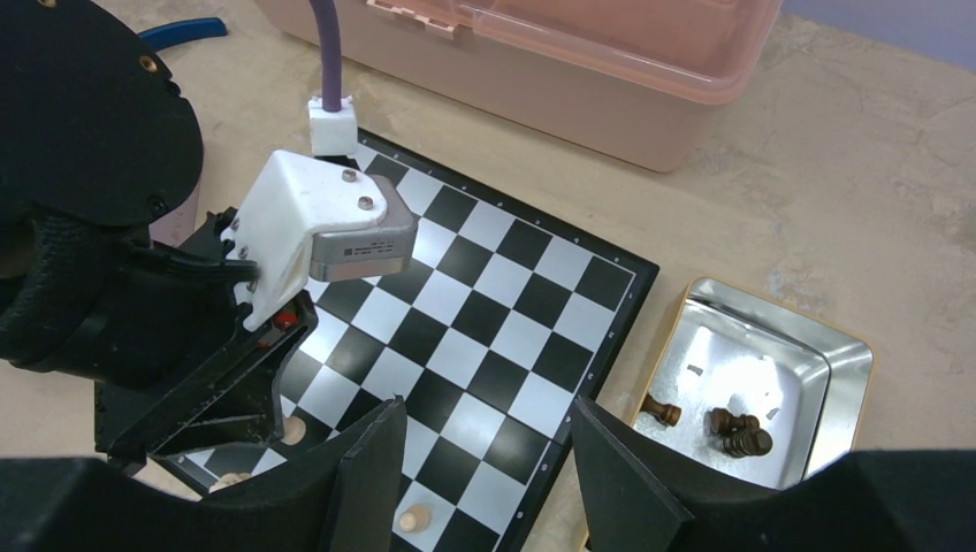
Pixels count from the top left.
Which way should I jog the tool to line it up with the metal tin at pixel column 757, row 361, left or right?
Right
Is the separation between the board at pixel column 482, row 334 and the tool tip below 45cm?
Yes
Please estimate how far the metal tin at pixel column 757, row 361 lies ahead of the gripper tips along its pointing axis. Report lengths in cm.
12.8cm
